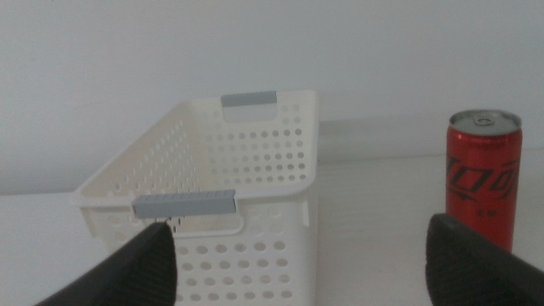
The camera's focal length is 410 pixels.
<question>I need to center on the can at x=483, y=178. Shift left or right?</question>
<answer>Right</answer>
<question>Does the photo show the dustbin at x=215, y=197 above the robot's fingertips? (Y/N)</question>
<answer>Y</answer>
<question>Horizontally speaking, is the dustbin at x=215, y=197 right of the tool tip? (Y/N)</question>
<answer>N</answer>
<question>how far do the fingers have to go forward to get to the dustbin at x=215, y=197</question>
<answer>153 millimetres</answer>
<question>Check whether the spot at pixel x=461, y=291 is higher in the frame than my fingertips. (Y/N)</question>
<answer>N</answer>
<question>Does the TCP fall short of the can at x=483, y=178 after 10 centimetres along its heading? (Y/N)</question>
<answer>Y</answer>
